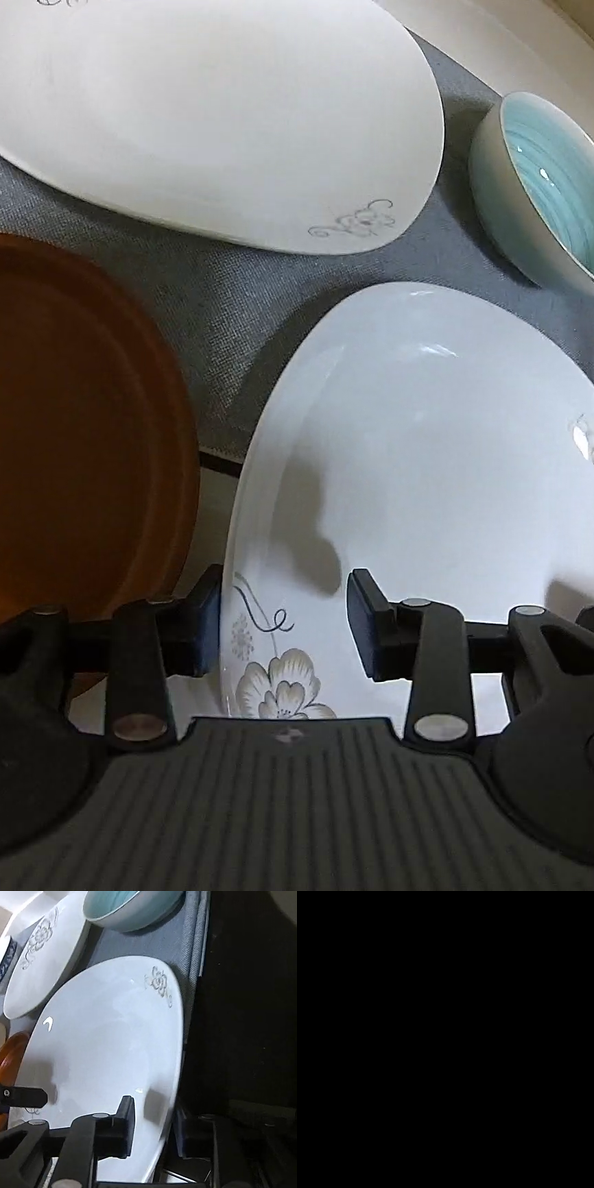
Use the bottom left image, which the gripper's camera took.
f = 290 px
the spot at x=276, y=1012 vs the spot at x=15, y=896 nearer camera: spot at x=276, y=1012
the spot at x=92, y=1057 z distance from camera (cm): 23
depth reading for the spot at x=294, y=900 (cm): 17
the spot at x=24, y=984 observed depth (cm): 43
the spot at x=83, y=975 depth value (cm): 26
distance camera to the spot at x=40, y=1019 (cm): 30
